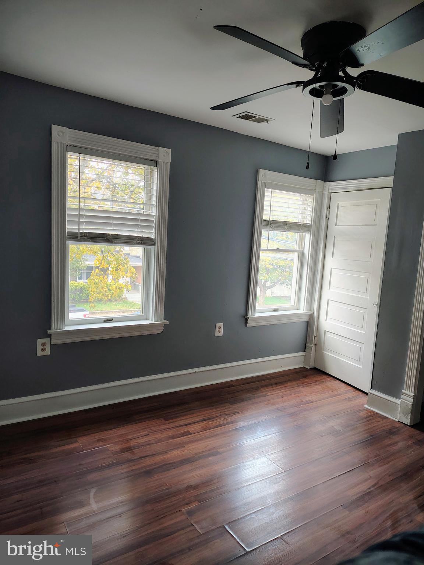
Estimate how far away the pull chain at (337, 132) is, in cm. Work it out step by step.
Edges: (341, 100), (334, 161)
Real size ~ 32.5 cm
Size in pixels = sqrt((341 - 334)**2 + (161 - 100)**2) = 61 px
Focal length ~ 390 px
Depth = focal length * real size / size in pixels = 390 * 32.5 / 61 = 207.8 cm
